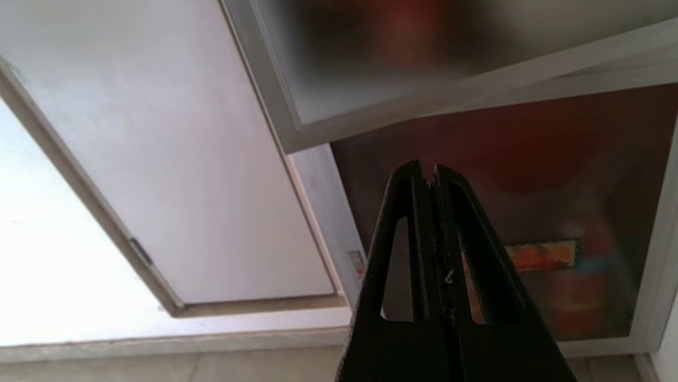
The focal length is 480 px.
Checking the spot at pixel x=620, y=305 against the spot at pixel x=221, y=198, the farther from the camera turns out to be the spot at pixel x=221, y=198.
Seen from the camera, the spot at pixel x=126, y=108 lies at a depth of 1123 millimetres.
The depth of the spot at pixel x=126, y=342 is 1686 millimetres.
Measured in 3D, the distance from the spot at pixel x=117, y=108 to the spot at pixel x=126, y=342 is 908 millimetres.
